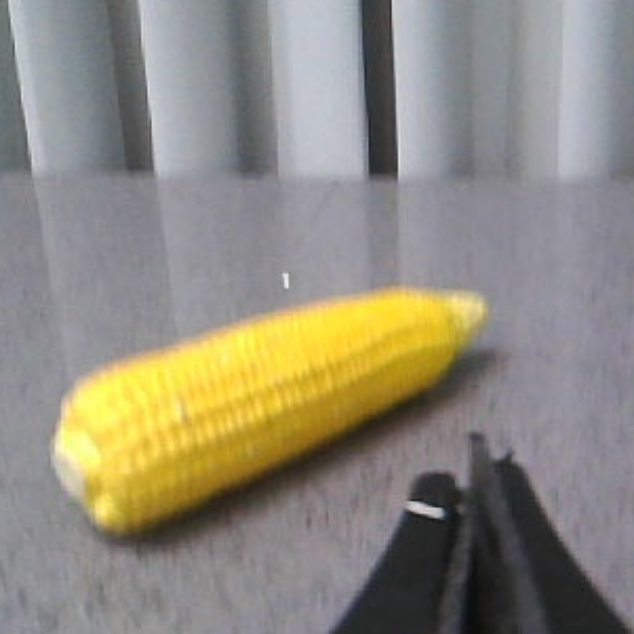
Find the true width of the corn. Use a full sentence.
The span of the corn from edge to edge is 2.0 inches.
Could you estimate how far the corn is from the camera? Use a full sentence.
The range from the camera to the corn is 13.5 inches.
